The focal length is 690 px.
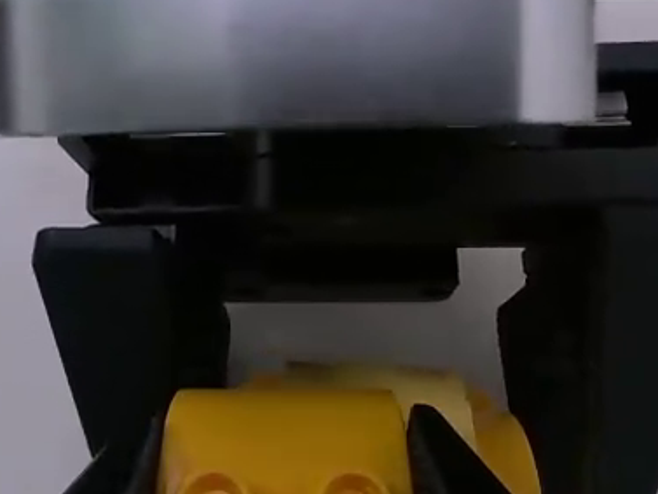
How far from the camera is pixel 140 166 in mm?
106

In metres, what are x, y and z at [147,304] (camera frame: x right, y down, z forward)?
(-0.028, 0.009, 0.107)

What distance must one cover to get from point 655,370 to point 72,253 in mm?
87

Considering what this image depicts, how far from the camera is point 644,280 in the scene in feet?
0.318

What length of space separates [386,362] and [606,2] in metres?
0.194

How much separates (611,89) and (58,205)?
0.493 feet

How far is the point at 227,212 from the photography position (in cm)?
10.2

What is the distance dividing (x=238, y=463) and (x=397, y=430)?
2.2 cm

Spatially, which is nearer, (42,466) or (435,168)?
(435,168)

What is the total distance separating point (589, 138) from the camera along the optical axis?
115 mm

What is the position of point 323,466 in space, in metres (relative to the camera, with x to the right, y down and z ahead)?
(-0.001, 0.028, 0.091)

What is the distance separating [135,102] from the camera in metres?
0.059

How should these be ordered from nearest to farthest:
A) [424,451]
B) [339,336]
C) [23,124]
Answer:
[23,124], [424,451], [339,336]

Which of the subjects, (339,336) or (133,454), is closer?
(133,454)

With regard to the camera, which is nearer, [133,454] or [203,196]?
[133,454]

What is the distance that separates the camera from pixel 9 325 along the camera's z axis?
169 mm

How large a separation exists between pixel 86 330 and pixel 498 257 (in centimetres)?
11.9

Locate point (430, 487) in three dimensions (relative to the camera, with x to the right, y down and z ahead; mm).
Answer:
(12, 28, 83)

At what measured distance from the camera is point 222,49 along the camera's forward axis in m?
0.057

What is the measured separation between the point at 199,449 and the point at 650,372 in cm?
6.3

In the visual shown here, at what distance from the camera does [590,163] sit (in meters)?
0.096

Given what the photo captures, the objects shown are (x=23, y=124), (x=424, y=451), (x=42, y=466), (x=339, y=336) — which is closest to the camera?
(x=23, y=124)

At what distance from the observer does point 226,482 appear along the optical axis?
0.085 meters
